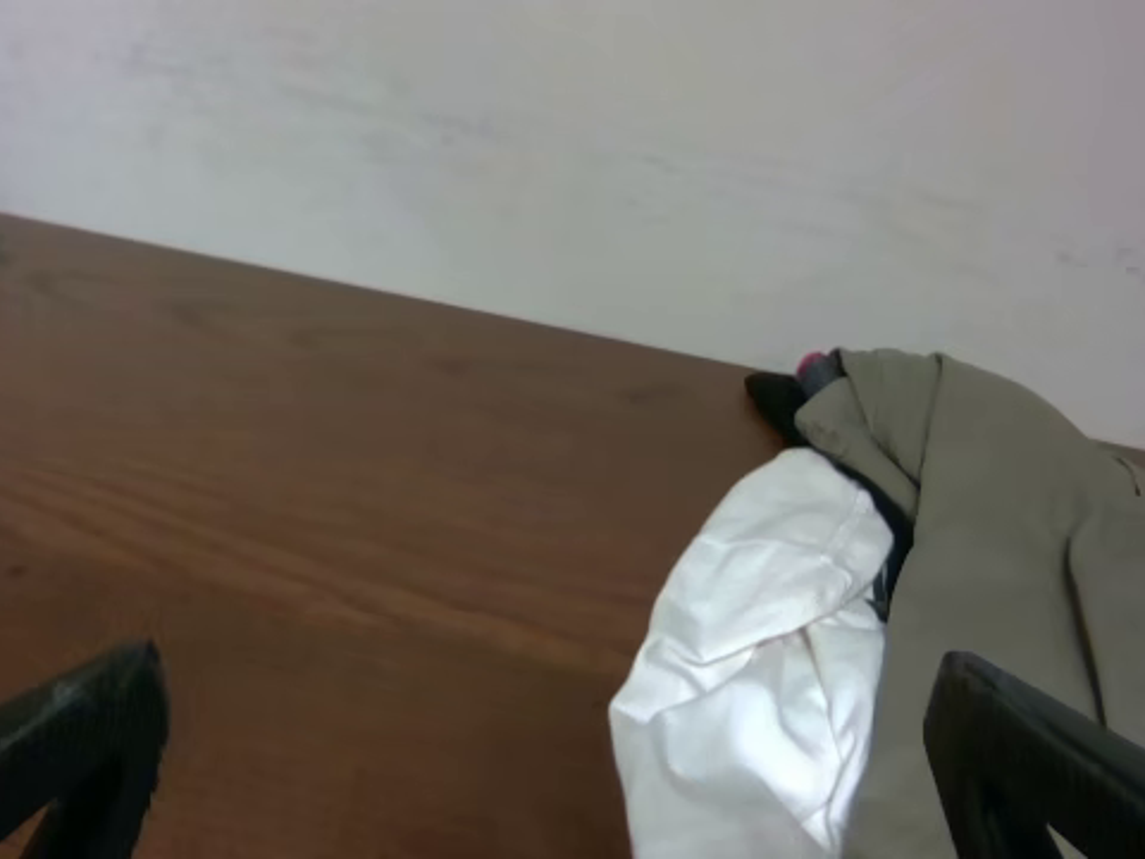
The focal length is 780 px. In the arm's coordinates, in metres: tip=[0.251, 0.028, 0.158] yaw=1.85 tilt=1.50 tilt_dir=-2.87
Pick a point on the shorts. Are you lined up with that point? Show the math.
Shorts: pixel (1091, 595)
Where the gripper would land, going straight down: below the image
Error right in the image ≈ 0.252 m
Error up in the image ≈ 0.193 m
Image right, in the arm's axes = (cos(yaw), sin(yaw)) = (cos(1.85), sin(1.85)) = (-0.276, 0.961)
Image up, in the arm's axes = (-sin(yaw), cos(yaw)) = (-0.961, -0.276)
Move = error right × image right + error up × image up = 0.252 × (-0.276, 0.961) + 0.193 × (-0.961, -0.276) = (-0.255, 0.189) m
New position = tip + move = (0.251, 0.028) + (-0.255, 0.189) = (-0.004, 0.217) m
Distance to move = √((-0.255)² + 0.189²) = 0.317 m
Lined up (within 0.02 m)? 0.317 ≥ 0.02, so no
